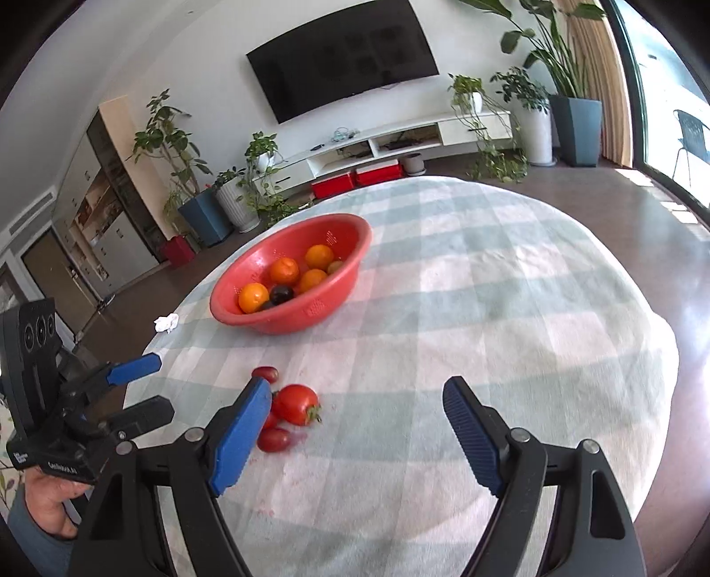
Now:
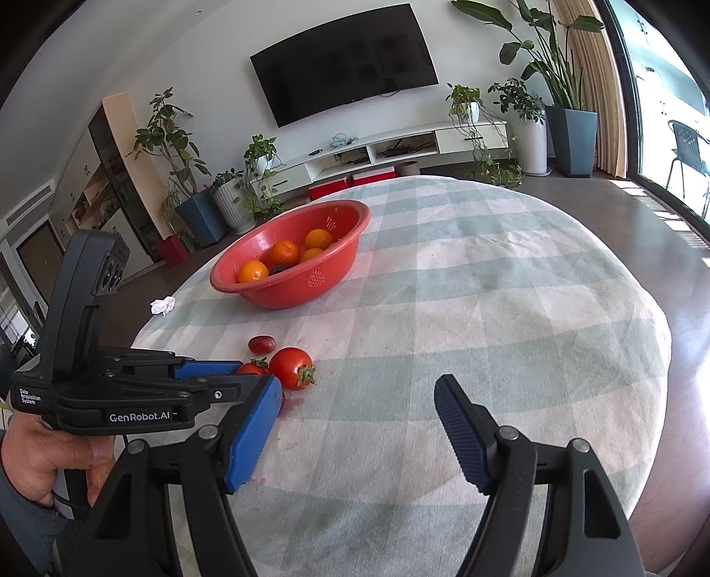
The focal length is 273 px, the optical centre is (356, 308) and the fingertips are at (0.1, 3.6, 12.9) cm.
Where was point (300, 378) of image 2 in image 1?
[306, 418]
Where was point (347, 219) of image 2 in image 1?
[348, 235]
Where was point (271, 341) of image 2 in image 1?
[274, 371]
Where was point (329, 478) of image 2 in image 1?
[332, 514]
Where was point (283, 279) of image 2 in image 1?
[282, 314]
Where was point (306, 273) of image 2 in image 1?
[306, 304]
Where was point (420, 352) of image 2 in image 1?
[422, 389]
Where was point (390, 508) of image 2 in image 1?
[387, 544]
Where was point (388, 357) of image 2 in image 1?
[389, 394]
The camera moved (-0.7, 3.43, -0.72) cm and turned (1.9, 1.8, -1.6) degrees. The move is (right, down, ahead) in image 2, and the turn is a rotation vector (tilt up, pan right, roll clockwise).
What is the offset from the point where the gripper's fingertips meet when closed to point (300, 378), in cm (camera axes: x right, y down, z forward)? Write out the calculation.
Same point in image 1: (306, 418)
Lens distortion: too large to triangulate
Estimated depth ≈ 18.6 cm
Right of the camera ≈ -4.0 cm
Down from the camera ≈ 4.9 cm
Offset = (right, down, depth) − fingertips = (-4.0, 4.9, 18.6) − (0.1, 3.6, 12.9) = (-4.1, 1.3, 5.7) cm
Between the fingers? no
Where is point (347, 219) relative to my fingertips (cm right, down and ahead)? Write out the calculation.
Same point in image 1: (348, 235)
Lens distortion: too large to triangulate
Estimated depth ≈ 32.8 cm
Right of the camera ≈ -1.0 cm
Down from the camera ≈ -11.1 cm
Offset = (right, down, depth) − fingertips = (-1.0, -11.1, 32.8) − (0.1, 3.6, 12.9) = (-1.1, -14.7, 19.9) cm
Between the fingers? no
